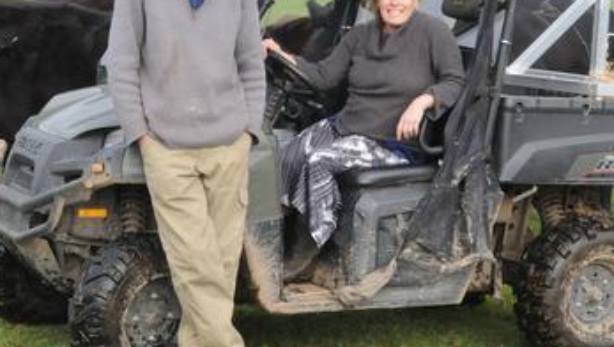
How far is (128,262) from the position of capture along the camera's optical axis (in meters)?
5.55

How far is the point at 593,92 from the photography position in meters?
6.22

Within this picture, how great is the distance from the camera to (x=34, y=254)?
593cm

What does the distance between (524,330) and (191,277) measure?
1836 mm

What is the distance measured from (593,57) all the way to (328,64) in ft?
4.64

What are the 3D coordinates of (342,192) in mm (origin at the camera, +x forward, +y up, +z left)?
(5922, -85, -162)

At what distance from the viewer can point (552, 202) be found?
21.6 ft

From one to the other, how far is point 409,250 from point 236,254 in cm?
92

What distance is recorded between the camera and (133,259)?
5572 millimetres

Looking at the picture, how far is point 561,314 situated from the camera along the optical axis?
20.3 ft

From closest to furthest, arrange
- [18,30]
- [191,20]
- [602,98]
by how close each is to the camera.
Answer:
1. [191,20]
2. [602,98]
3. [18,30]

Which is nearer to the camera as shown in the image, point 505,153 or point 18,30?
point 505,153

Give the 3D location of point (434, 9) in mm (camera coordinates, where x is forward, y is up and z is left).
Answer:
(6728, 856, -665)

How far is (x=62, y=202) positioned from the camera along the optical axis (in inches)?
218

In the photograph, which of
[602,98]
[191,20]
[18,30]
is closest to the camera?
[191,20]

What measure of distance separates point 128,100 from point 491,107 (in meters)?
1.74

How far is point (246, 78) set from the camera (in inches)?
211

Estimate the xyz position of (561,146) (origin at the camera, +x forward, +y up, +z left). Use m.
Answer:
(6.05, 0.13, -1.20)

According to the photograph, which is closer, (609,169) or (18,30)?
(609,169)

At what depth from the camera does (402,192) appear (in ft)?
19.4

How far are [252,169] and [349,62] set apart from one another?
857 millimetres

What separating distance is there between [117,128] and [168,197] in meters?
0.77

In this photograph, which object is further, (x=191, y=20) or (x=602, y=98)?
(x=602, y=98)
